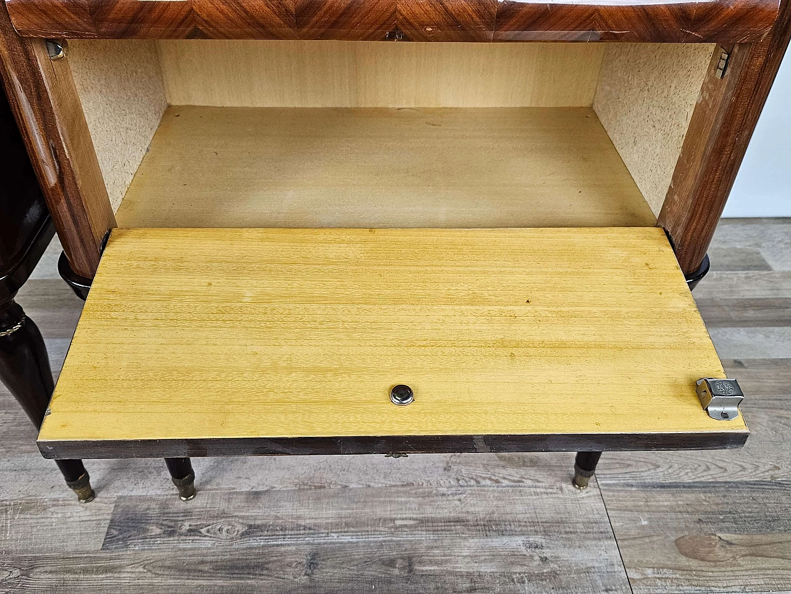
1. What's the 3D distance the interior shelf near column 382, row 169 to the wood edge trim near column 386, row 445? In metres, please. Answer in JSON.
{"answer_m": 0.31}
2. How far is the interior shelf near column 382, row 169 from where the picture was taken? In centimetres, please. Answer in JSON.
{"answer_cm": 92}
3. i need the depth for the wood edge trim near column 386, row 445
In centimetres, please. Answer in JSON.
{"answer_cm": 70}
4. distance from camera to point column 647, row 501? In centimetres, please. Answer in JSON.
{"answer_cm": 95}
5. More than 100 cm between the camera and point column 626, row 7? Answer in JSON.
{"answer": false}
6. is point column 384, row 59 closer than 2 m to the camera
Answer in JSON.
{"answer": true}
